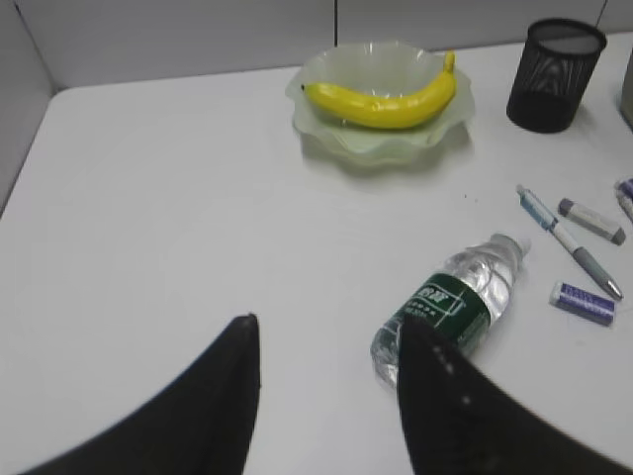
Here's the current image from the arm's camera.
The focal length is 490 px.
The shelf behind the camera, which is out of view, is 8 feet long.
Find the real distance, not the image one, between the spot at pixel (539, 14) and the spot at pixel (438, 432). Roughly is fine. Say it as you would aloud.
seven hundred fifty-three millimetres

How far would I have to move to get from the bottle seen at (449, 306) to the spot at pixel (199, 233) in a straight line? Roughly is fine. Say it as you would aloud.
two hundred fifty-six millimetres

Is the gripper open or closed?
The gripper is open.

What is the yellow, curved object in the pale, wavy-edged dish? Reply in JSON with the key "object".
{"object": "banana"}

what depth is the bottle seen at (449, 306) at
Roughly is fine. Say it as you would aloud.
three hundred fifty-three millimetres

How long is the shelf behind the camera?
The shelf behind the camera is 8 feet long.

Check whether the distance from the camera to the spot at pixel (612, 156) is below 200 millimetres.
no

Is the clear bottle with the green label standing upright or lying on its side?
It is lying on its side.

